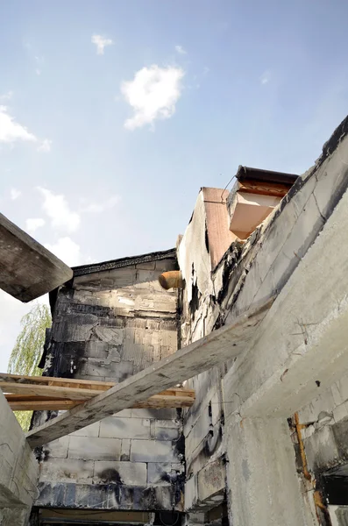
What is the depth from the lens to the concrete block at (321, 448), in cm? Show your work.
Edge pixels: (318, 430), (327, 468)
Physical size across the line of sight ≈ 29.2 cm
Size in the image = √((327 − 318)² + (468 − 430)²) = 39 px
Focal length ≈ 360 px
Depth = focal length × physical size ÷ size in the image = 360 × 29.2 ÷ 39 = 269.5 cm
